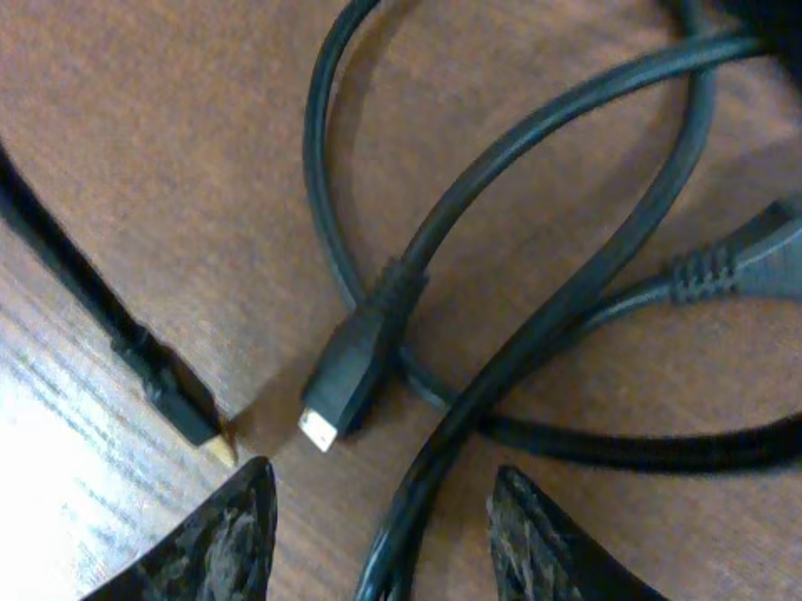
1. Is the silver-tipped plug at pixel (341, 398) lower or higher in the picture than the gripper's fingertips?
The silver-tipped plug at pixel (341, 398) is higher in the picture.
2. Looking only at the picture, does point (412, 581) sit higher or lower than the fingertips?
Point (412, 581) is lower in the picture.
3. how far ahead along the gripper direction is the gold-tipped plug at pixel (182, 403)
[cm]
Roughly 2.6 centimetres ahead of the tips.
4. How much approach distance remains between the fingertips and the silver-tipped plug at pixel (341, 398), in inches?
About 1.0 inches, forward only.
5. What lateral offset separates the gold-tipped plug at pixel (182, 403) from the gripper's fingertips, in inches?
1.7 inches to the left.
